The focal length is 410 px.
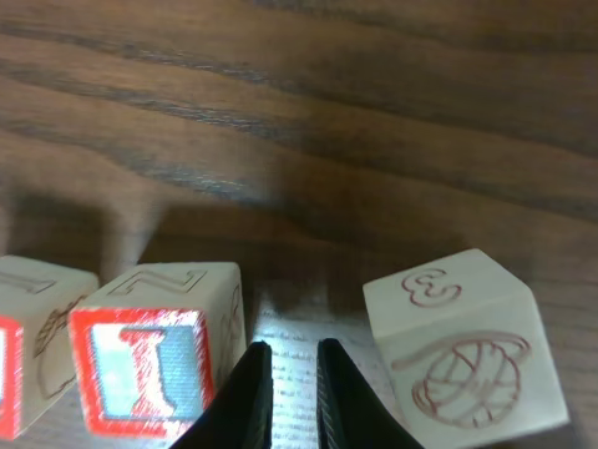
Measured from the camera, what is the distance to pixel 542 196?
0.325ft

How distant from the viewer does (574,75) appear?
9.3 centimetres

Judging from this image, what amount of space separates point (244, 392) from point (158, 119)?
70 mm

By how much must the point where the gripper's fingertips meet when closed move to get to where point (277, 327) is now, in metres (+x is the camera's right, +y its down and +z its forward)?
(-0.003, -0.006, 0.016)

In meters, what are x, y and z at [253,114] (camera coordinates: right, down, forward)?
(-0.011, -0.027, 0.100)

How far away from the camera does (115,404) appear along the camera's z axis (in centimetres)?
8.4

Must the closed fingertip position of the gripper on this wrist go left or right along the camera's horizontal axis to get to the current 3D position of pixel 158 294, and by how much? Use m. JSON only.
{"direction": "left", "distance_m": 0.028}

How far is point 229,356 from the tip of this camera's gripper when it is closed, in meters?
0.014

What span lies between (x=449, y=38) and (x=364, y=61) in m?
0.020

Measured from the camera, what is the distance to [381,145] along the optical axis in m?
0.099

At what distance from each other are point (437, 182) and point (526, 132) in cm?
2.3

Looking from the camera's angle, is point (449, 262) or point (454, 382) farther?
point (449, 262)

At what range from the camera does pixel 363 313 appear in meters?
0.108

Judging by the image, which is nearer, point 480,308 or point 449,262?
point 480,308

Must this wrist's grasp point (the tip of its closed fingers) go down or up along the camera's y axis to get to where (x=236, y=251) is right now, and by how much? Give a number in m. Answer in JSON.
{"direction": "up", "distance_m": 0.027}

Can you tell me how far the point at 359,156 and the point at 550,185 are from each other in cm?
4.6

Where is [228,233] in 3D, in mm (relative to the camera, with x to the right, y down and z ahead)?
(-19, 2, 107)

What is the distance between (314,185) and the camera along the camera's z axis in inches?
4.04

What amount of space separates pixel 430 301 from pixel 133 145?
0.267 feet

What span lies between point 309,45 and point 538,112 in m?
0.056

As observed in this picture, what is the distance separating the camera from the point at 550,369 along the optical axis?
0.249 feet

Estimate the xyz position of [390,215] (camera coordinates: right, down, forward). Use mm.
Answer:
(23, -2, 103)

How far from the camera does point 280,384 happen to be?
0.376ft

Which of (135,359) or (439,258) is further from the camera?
(439,258)

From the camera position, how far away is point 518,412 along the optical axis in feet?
0.257
